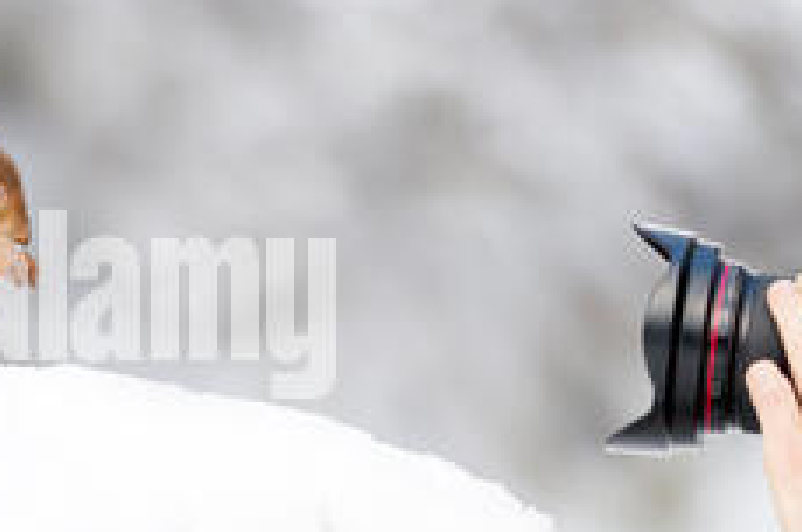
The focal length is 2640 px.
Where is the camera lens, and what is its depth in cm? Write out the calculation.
Location: (698, 344)
Edge pixels: (684, 446), (712, 246)
Span in the image = √((712 − 684)² + (446 − 246)²) = 202 px
True span ≈ 7.5 cm
Depth = focal length × true span ÷ span in the image = 2640 × 7.5 ÷ 202 = 98.0 cm
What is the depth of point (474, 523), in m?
1.03
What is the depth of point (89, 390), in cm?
110.7
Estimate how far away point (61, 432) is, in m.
1.07
